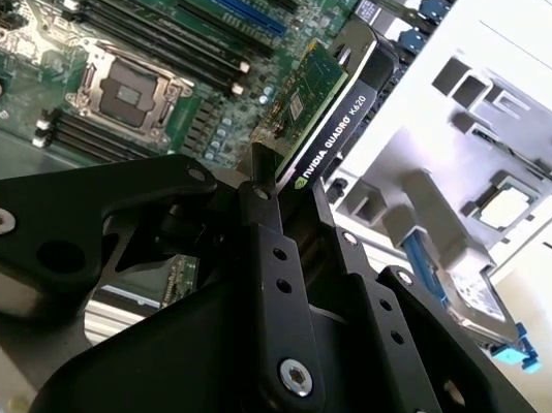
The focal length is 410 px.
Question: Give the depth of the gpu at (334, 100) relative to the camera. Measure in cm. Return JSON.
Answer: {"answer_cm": 12.3}

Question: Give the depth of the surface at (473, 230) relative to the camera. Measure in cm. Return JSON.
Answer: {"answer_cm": 49.2}

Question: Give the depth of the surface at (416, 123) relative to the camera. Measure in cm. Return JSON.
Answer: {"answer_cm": 41.6}

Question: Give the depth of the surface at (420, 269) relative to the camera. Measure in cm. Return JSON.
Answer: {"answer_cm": 41.1}

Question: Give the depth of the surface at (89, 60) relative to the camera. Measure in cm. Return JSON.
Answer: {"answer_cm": 34.8}

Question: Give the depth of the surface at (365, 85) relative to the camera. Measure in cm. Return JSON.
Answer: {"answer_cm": 12.3}

